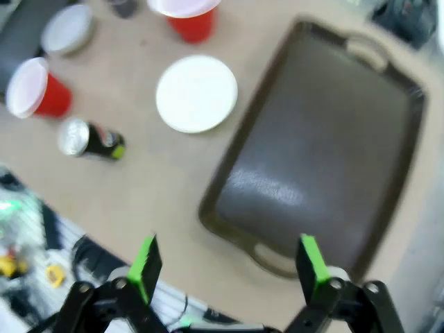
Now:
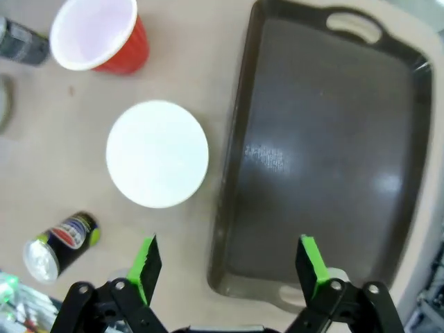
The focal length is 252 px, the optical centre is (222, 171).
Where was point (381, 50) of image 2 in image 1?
[385, 78]
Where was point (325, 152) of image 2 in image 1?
[322, 137]
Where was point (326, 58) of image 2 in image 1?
[338, 71]
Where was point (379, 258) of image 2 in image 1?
[354, 251]
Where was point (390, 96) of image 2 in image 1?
[386, 112]
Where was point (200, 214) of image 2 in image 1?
[210, 157]
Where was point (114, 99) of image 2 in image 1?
[175, 57]
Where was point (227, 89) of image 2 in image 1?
[259, 72]
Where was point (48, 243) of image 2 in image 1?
[88, 124]
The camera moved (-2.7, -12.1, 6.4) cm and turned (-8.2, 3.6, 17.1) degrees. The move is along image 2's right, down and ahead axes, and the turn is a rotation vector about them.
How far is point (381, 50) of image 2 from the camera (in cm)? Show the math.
Match in image 1: (385, 78)
Lens distortion: too large to triangulate
Depth by eye ≈ 27.9 cm
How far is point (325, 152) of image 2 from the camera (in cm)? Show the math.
Match in image 1: (322, 137)
Lens distortion: too large to triangulate
Depth by eye ≈ 29.9 cm
